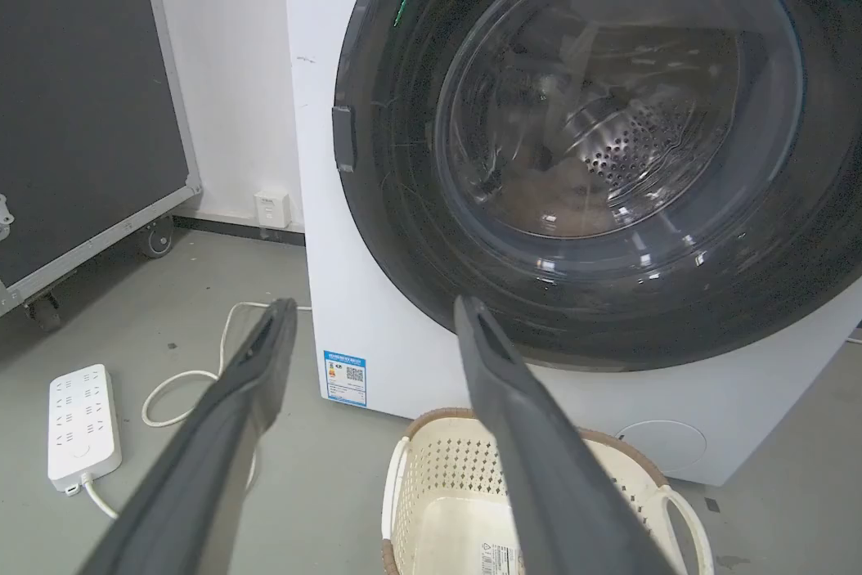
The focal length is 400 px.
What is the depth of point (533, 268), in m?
0.459
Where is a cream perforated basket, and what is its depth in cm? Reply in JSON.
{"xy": [446, 520], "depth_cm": 54.4}
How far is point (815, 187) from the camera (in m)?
0.308
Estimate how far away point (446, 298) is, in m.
0.462
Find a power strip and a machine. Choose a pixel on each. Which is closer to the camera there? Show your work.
Power strip: pixel (83, 422), depth ≈ 65.2 cm
Machine: pixel (610, 164), depth ≈ 41.7 cm
Compare the depths: 41.7 < 65.2
Closer to the camera: machine
